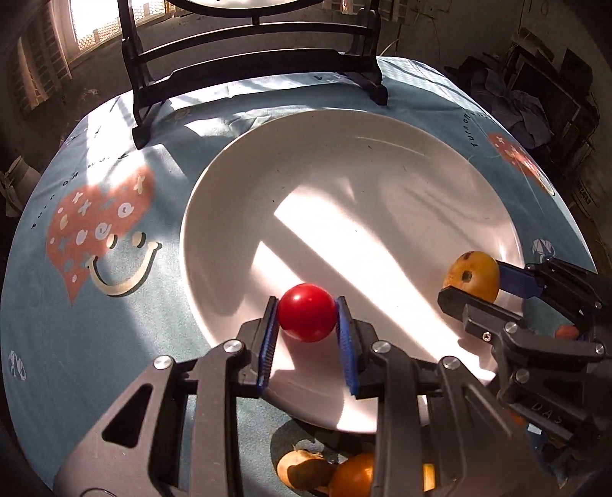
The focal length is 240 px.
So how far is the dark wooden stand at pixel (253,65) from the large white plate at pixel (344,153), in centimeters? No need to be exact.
The distance is about 21 cm.
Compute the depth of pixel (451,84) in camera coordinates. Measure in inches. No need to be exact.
14 in from the camera.
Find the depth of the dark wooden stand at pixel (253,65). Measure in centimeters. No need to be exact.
I'd say 25 cm.
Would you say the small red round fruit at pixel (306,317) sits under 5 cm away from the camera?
No
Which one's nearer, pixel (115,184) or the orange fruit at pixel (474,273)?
Going with the orange fruit at pixel (474,273).
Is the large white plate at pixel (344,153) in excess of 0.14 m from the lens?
Yes
